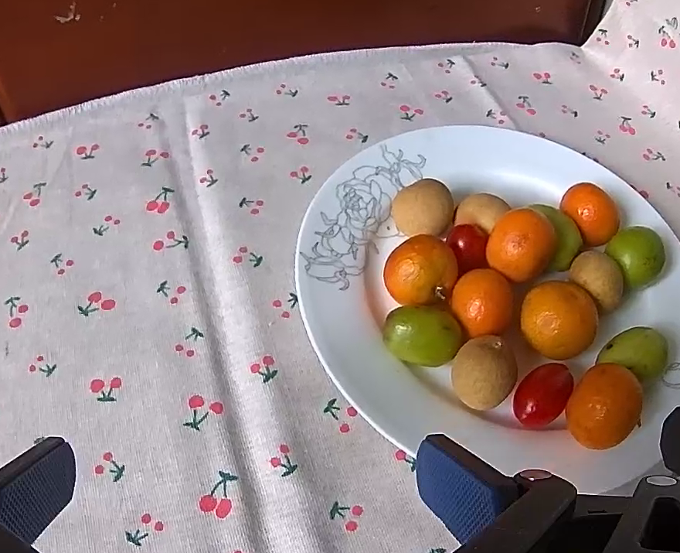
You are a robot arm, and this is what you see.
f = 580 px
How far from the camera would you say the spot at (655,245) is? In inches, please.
9.8 inches

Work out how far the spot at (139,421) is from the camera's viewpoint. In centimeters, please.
21.8 centimeters

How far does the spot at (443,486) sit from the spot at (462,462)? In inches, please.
0.3 inches

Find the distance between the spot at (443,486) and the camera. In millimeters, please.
123 millimeters

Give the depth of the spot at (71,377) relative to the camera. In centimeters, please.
22.7 centimeters

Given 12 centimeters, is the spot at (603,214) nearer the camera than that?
No

